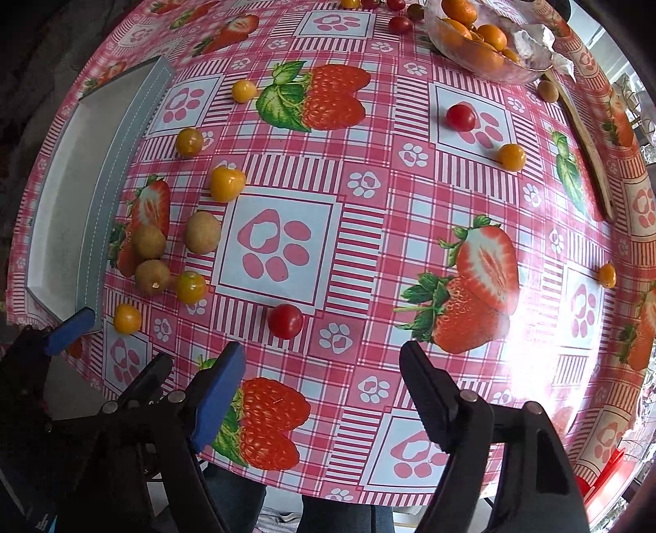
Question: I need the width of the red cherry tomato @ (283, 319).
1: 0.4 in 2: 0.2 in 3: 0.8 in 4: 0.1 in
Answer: 3

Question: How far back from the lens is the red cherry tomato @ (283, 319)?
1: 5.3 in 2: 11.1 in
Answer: 1

